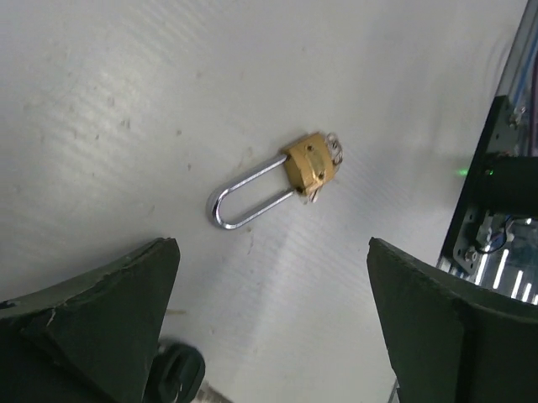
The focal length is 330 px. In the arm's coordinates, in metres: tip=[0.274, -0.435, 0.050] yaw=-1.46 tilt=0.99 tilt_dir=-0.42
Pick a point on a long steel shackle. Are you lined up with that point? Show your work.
Long steel shackle: at (243, 197)
Spot straight below the gripper: (234, 235)
Error right in the picture ≈ 0.005 m
Error up in the picture ≈ 0.020 m
Picture right, in the arm's axes = (cos(yaw), sin(yaw)) = (cos(-1.46), sin(-1.46)) = (0.111, -0.994)
Picture up, in the arm's axes = (-sin(yaw), cos(yaw)) = (0.994, 0.111)
Move = error right × picture right + error up × picture up = 0.005 × (0.111, -0.994) + 0.020 × (0.994, 0.111) = (0.020, -0.003) m
Goal = tip + move = (0.274, -0.435) + (0.020, -0.003) = (0.294, -0.438) m
Distance to move = √(0.020² + (-0.003)²) = 0.02022 m
Lined up (within 0.02 m)? 0.02022 ≥ 0.02, so no
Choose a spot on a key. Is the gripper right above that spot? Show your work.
Key: at (334, 151)
Spot straight below the gripper: (234, 235)
Error right in the picture ≈ 0.068 m
Error up in the picture ≈ 0.047 m
Picture right, in the arm's axes = (cos(yaw), sin(yaw)) = (cos(-1.46), sin(-1.46)) = (0.111, -0.994)
Picture up, in the arm's axes = (-sin(yaw), cos(yaw)) = (0.994, 0.111)
Move = error right × picture right + error up × picture up = 0.068 × (0.111, -0.994) + 0.047 × (0.994, 0.111) = (0.054, -0.062) m
Goal = tip + move = (0.274, -0.435) + (0.054, -0.062) = (0.328, -0.497) m
Distance to move = √(0.054² + (-0.062)²) = 0.082 m
Lined up (within 0.02 m)? 0.082 ≥ 0.02, so no
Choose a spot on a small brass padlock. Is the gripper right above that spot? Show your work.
Small brass padlock: at (309, 161)
Spot straight below the gripper: (234, 235)
Error right in the picture ≈ 0.042 m
Error up in the picture ≈ 0.040 m
Picture right, in the arm's axes = (cos(yaw), sin(yaw)) = (cos(-1.46), sin(-1.46)) = (0.111, -0.994)
Picture up, in the arm's axes = (-sin(yaw), cos(yaw)) = (0.994, 0.111)
Move = error right × picture right + error up × picture up = 0.042 × (0.111, -0.994) + 0.040 × (0.994, 0.111) = (0.044, -0.037) m
Goal = tip + move = (0.274, -0.435) + (0.044, -0.037) = (0.318, -0.472) m
Distance to move = √(0.044² + (-0.037)²) = 0.057 m
Lined up (within 0.02 m)? 0.057 ≥ 0.02, so no
